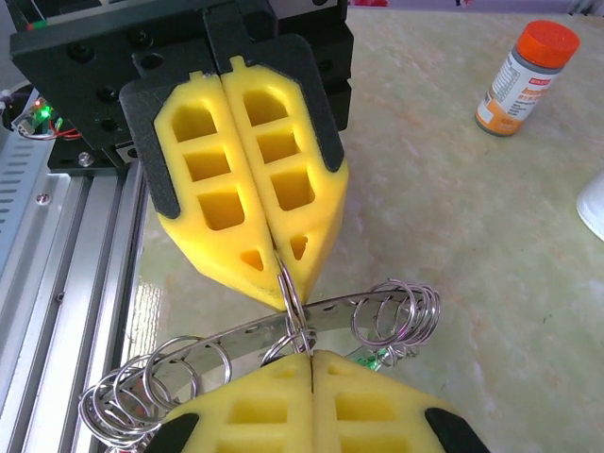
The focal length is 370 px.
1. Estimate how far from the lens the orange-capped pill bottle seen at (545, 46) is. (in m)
~0.338 m
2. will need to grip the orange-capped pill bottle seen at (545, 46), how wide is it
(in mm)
~51 mm
